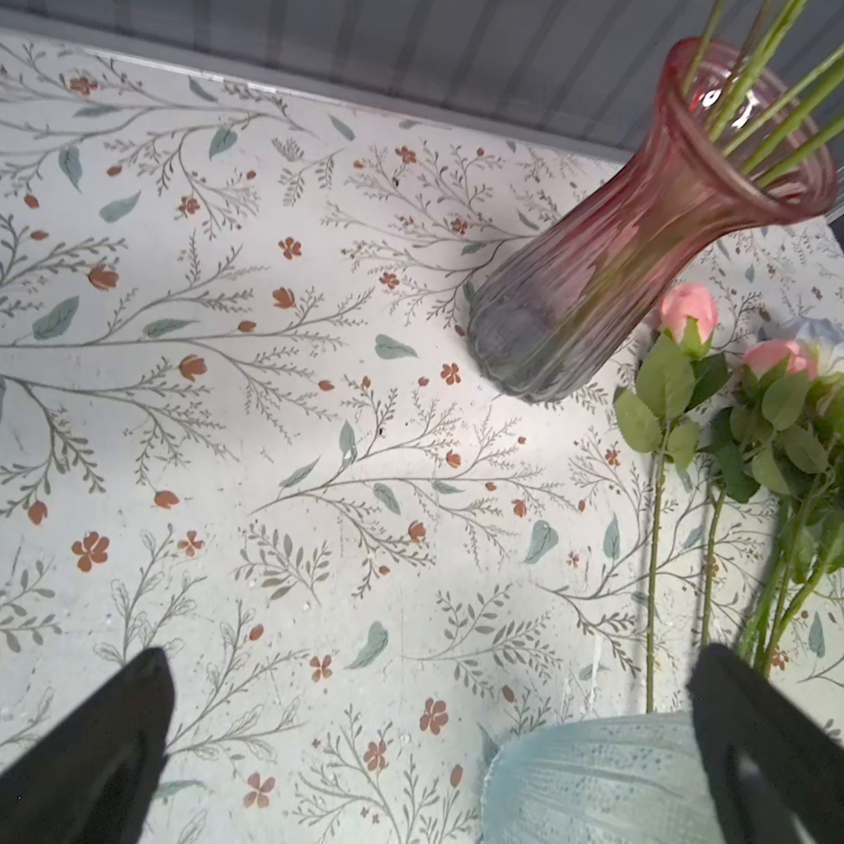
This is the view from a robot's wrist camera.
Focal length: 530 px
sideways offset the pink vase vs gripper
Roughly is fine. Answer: 9cm to the right
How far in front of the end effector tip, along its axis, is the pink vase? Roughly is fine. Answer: ~24cm
